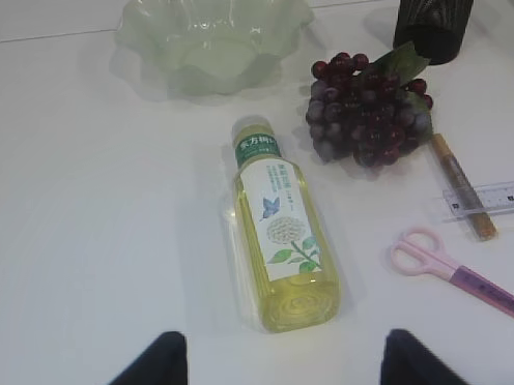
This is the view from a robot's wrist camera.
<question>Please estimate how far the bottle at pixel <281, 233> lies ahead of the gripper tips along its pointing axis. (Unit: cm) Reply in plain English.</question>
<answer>Counting only the direction the gripper points, the bottle at pixel <281, 233> is ahead of the jaw tips by 24.1 centimeters.</answer>
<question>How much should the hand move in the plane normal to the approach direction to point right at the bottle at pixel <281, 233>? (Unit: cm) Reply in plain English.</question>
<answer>In the gripper's own frame, pointing the fingers straight at the bottle at pixel <281, 233> calls for a shift of 0.1 centimeters to the right and 6.0 centimeters down.</answer>
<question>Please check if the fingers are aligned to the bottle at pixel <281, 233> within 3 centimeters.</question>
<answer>no</answer>
